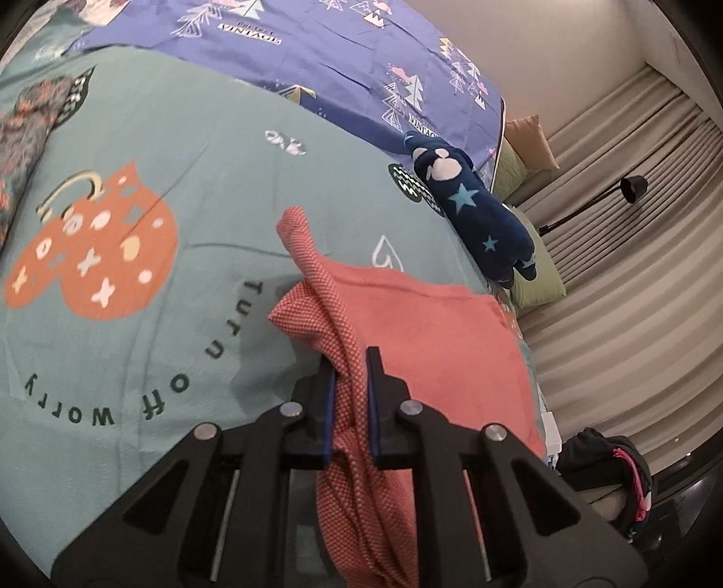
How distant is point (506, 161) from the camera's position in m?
1.111

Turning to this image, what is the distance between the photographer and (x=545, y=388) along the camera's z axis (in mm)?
1086

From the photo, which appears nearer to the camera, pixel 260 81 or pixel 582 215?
pixel 260 81

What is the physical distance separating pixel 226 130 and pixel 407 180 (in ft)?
0.947

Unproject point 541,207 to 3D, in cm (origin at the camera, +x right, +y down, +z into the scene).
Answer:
(109.3, -45.6, 126.6)

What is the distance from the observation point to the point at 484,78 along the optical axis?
0.899 m

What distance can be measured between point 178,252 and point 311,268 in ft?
0.267

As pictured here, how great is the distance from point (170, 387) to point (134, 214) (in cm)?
11.2

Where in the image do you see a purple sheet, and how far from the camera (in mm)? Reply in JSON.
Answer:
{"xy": [343, 49], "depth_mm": 543}

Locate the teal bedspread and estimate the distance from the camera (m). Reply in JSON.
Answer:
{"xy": [190, 217], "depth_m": 0.153}

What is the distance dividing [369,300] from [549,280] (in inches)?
47.01

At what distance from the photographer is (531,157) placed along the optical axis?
1.147 meters

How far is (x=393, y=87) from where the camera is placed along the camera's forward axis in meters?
0.648

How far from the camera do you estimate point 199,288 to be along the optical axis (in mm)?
135

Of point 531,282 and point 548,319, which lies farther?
point 548,319

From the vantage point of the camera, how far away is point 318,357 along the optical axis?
0.518 ft

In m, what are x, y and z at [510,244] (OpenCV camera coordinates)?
(0.254, -0.068, 0.383)

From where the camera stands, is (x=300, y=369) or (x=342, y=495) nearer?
(x=342, y=495)

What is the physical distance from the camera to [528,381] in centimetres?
32.1
